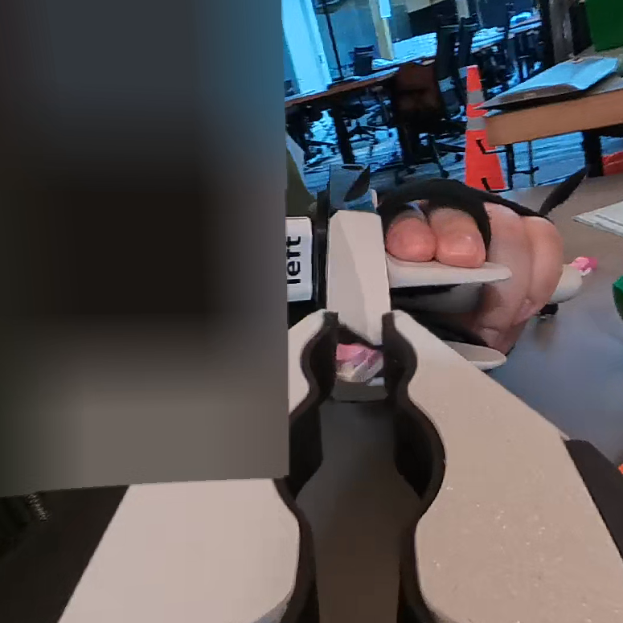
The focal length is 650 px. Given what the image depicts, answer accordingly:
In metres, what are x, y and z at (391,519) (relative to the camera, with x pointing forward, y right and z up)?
(0.249, 0.034, -0.085)

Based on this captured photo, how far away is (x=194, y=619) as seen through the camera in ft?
0.224

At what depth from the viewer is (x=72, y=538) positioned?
0.080 meters

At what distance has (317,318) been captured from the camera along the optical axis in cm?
12.8

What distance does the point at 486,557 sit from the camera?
7.3 cm

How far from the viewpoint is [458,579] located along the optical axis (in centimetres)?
7.0

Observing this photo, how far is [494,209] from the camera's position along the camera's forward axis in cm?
24.6

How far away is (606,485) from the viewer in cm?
8.3

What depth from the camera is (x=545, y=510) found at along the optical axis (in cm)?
7.9

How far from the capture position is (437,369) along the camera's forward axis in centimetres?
11.0
